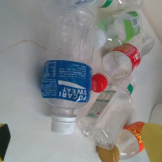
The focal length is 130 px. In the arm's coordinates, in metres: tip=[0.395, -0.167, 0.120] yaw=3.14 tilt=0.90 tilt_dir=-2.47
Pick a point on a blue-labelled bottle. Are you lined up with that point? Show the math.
Blue-labelled bottle: at (66, 81)
Spot straight below the gripper: (19, 112)
Offset right in the image ≈ 0.033 m
Offset up in the image ≈ 0.038 m
Image right, in the arm's axes = (cos(yaw), sin(yaw)) = (cos(3.14), sin(3.14)) = (-1.000, 0.002)
Image up, in the arm's axes = (-sin(yaw), cos(yaw)) = (-0.002, -1.000)
Move = offset right * image right + offset up * image up = 0.033 * (-1.000, 0.002) + 0.038 * (-0.002, -1.000) = (-0.033, -0.038) m
Goal = tip + move = (0.395, -0.167) + (-0.033, -0.038) = (0.362, -0.205) m
Length of the move = sqrt((-0.033)^2 + (-0.038)^2) = 0.050 m
Lined up (within 0.02 m)? 0.050 >= 0.02, so no
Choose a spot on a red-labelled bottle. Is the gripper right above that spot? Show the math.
Red-labelled bottle: at (128, 54)
Spot straight below the gripper: (19, 112)
Offset right in the image ≈ 0.177 m
Offset up in the image ≈ 0.092 m
Image right, in the arm's axes = (cos(yaw), sin(yaw)) = (cos(3.14), sin(3.14)) = (-1.000, 0.002)
Image up, in the arm's axes = (-sin(yaw), cos(yaw)) = (-0.002, -1.000)
Move = offset right * image right + offset up * image up = 0.177 * (-1.000, 0.002) + 0.092 * (-0.002, -1.000) = (-0.177, -0.092) m
Goal = tip + move = (0.395, -0.167) + (-0.177, -0.092) = (0.218, -0.259) m
Length of the move = sqrt((-0.177)^2 + (-0.092)^2) = 0.199 m
Lined up (within 0.02 m)? 0.199 >= 0.02, so no
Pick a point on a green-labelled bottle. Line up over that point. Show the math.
Green-labelled bottle: at (130, 23)
Spot straight below the gripper: (19, 112)
Offset right in the image ≈ 0.183 m
Offset up in the image ≈ 0.152 m
Image right, in the arm's axes = (cos(yaw), sin(yaw)) = (cos(3.14), sin(3.14)) = (-1.000, 0.002)
Image up, in the arm's axes = (-sin(yaw), cos(yaw)) = (-0.002, -1.000)
Move = offset right * image right + offset up * image up = 0.183 * (-1.000, 0.002) + 0.152 * (-0.002, -1.000) = (-0.183, -0.152) m
Goal = tip + move = (0.395, -0.167) + (-0.183, -0.152) = (0.212, -0.319) m
Length of the move = sqrt((-0.183)^2 + (-0.152)^2) = 0.238 m
Lined up before moving (within 0.02 m)? 0.238 >= 0.02, so no
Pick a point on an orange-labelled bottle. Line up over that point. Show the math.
Orange-labelled bottle: at (133, 136)
Spot straight below the gripper: (19, 112)
Offset right in the image ≈ 0.219 m
Offset up in the image ≈ -0.074 m
Image right, in the arm's axes = (cos(yaw), sin(yaw)) = (cos(3.14), sin(3.14)) = (-1.000, 0.002)
Image up, in the arm's axes = (-sin(yaw), cos(yaw)) = (-0.002, -1.000)
Move = offset right * image right + offset up * image up = 0.219 * (-1.000, 0.002) + (-0.074) * (-0.002, -1.000) = (-0.219, 0.074) m
Goal = tip + move = (0.395, -0.167) + (-0.219, 0.074) = (0.176, -0.093) m
Length of the move = sqrt((-0.219)^2 + 0.074^2) = 0.231 m
Lined up before moving (within 0.02 m)? 0.231 >= 0.02, so no
